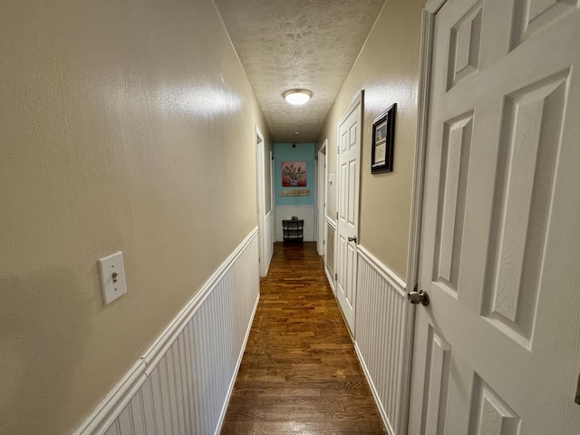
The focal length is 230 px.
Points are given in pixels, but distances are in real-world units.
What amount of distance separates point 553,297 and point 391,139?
985mm

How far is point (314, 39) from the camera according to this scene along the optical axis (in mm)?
1659

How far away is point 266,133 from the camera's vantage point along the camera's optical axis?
392cm

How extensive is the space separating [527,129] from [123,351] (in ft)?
3.71

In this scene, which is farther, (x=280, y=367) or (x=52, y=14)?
(x=280, y=367)

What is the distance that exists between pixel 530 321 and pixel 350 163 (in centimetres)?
179

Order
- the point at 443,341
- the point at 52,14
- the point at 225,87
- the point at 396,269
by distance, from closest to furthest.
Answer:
the point at 52,14 < the point at 443,341 < the point at 396,269 < the point at 225,87

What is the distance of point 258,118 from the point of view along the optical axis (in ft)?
9.64

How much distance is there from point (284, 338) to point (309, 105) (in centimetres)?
271

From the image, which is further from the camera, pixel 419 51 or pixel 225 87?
pixel 225 87

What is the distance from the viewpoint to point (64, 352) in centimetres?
46

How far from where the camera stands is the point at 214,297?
1272 mm

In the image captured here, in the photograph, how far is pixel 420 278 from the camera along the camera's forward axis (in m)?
1.01

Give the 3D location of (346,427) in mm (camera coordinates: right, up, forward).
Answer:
(325, -1204, 1347)

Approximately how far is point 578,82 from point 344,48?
1674 mm

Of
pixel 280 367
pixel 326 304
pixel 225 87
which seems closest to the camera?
pixel 225 87

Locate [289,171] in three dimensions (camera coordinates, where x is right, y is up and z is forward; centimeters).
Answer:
(-1, 106, 544)

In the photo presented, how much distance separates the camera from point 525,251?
55 centimetres

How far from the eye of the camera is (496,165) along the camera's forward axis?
2.04 feet

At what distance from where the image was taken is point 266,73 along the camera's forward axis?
216 centimetres

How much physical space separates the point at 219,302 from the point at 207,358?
11.3 inches

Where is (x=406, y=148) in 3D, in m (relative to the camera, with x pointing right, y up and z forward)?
(0.56, 0.33, 1.13)
